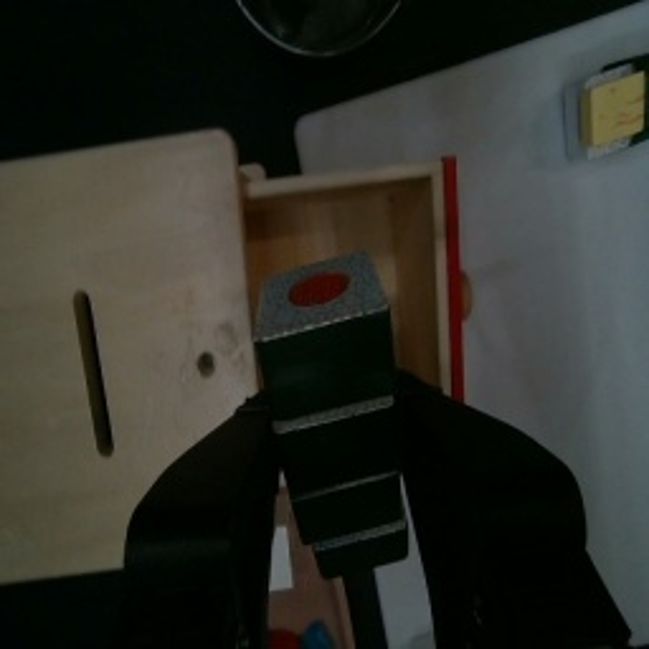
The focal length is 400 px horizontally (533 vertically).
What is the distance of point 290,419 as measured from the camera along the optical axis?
0.339 feet

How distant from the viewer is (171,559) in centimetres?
6.9

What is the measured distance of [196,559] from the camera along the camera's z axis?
69mm

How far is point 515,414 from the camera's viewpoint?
0.960ft

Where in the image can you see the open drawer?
[356,229]

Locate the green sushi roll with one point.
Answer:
(325,356)
